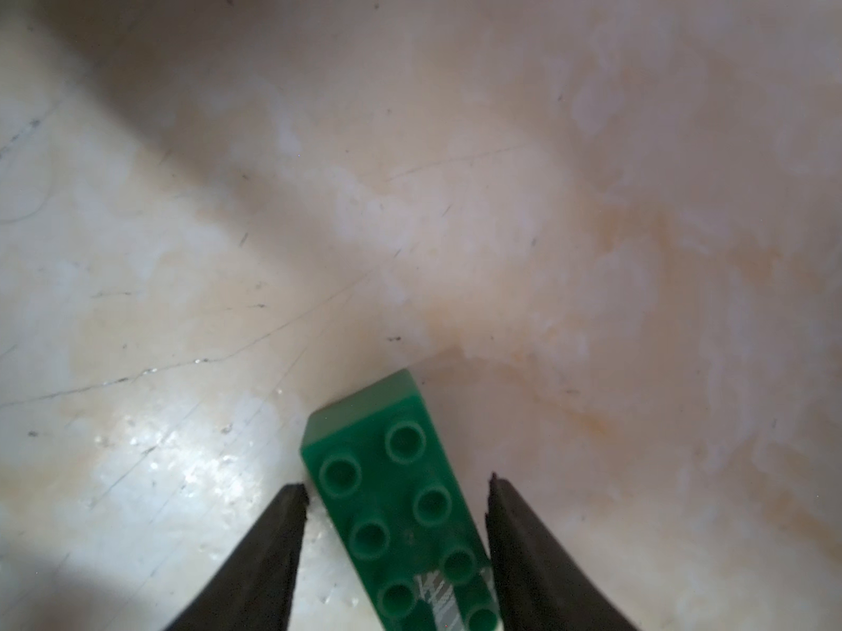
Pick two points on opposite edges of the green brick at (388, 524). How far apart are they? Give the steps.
Physical size ≈ 2.9 cm
Endpoints: (344, 543), (461, 494)
Size in pixels = √((461 - 344)² + (543 - 494)²) = 127 px
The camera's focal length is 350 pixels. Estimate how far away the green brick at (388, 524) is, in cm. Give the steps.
Distance = focal length · physical size / size in pixels = 350 · 2.9 / 127 = 8.0 cm
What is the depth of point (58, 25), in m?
0.09
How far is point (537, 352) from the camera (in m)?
0.11
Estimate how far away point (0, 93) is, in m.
0.09
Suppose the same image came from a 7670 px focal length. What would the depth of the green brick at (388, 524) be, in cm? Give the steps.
Distance = focal length · physical size / size in pixels = 7670 · 2.9 / 127 = 175.1 cm
